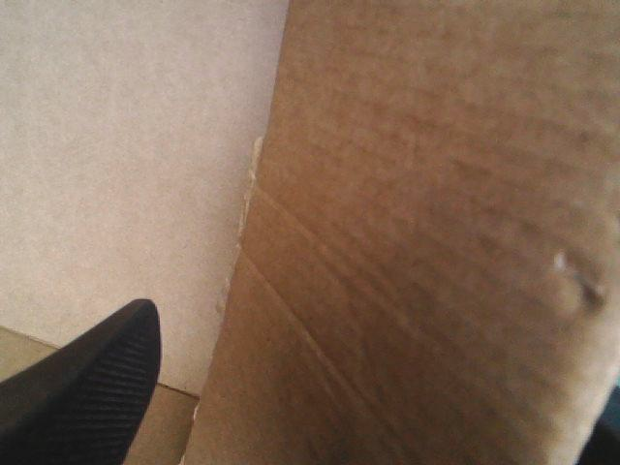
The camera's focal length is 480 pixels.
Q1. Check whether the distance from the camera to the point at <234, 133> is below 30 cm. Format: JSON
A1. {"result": true}

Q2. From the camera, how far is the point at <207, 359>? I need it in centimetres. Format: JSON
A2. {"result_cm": 18.7}

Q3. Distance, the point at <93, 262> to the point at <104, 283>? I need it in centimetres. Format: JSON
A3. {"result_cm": 0.9}

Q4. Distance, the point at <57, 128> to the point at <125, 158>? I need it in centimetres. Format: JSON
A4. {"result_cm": 2.7}

